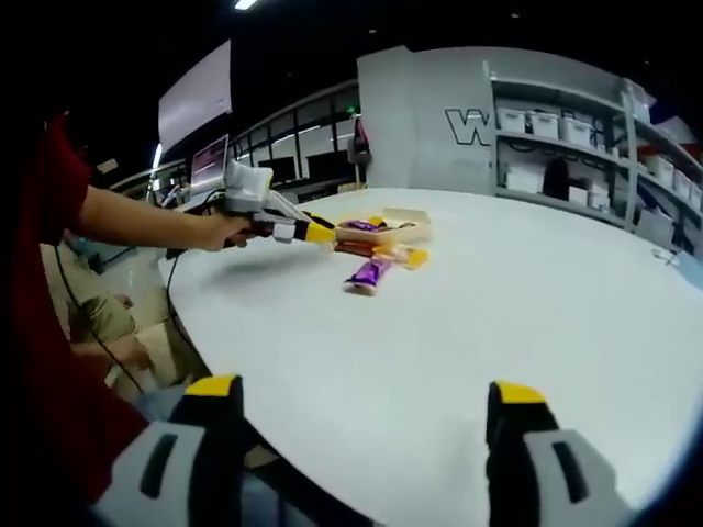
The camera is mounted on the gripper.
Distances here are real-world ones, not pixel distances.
Straight-line distance, point x=304, y=466 to point x=210, y=339: 17.3 centimetres.
The range from the camera to point x=431, y=325 is 20.7 centimetres.
Subtracting the depth of point x=291, y=346 from that of point x=551, y=269 gives 8.3 centimetres.
With point x=274, y=422 set to zero depth, point x=210, y=339 sits at 7.8 centimetres.
Of point x=303, y=337 and point x=304, y=466, nearest the camera position is point x=304, y=466.
